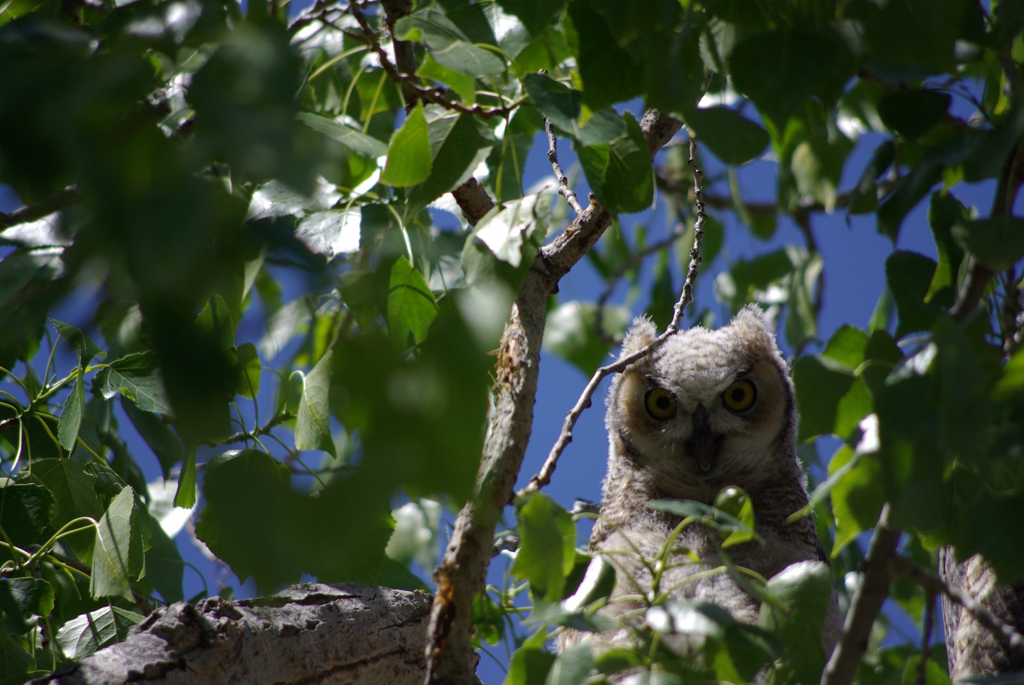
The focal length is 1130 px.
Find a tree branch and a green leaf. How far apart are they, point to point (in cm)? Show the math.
Tree branch: pixel (508, 438), depth ≈ 71.6 cm
Green leaf: pixel (292, 523), depth ≈ 48.7 cm
Gap across the image ≈ 9.4 cm
Depth gap = 71.6 − 48.7 = 22.9 cm
Total distance = √(gap across the image² + depth gap²) = √(9.4² + 22.9²) = 24.8 cm
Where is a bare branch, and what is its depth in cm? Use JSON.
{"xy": [641, 354], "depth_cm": 84.7}
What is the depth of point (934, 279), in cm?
66.8
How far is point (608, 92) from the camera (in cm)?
64.7
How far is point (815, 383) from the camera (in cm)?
63.7
